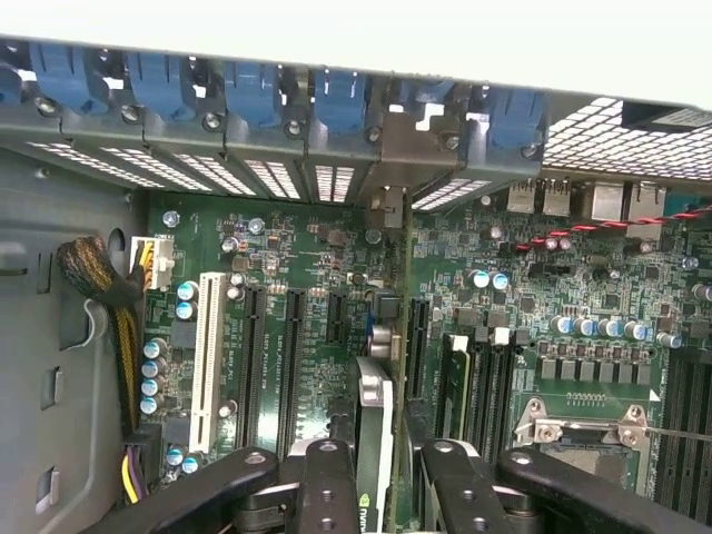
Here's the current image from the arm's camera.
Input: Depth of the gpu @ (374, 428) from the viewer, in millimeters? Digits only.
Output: 140
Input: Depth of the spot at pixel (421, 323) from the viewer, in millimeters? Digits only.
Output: 218
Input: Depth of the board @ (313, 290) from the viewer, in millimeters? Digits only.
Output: 222
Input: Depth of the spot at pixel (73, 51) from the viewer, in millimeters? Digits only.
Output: 93
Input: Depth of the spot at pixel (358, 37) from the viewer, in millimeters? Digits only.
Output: 70
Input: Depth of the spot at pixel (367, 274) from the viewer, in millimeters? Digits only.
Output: 223
